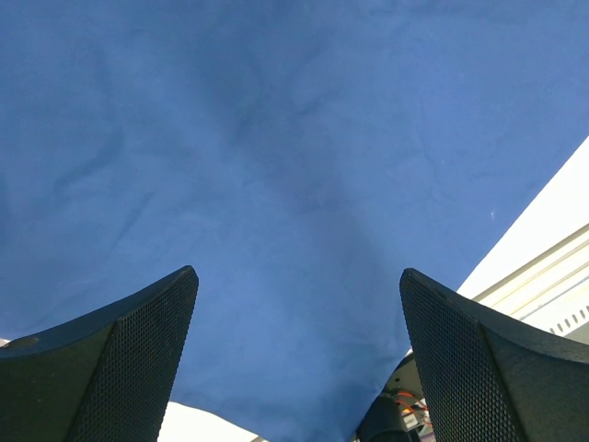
**Question:** I need to know: is point x=179, y=47 over 130 mm from the camera? Answer yes or no.
**Answer:** yes

**Question:** Where along the depth axis is point x=210, y=386, counting from the camera? In mm, please. Tell me briefly.
**Answer:** Point x=210, y=386 lies at roughly 438 mm from the camera.

**Question:** I want to know how far point x=331, y=215 is from the camera. In mm, please. Tell me briefly.
**Answer:** The depth of point x=331, y=215 is 377 mm.

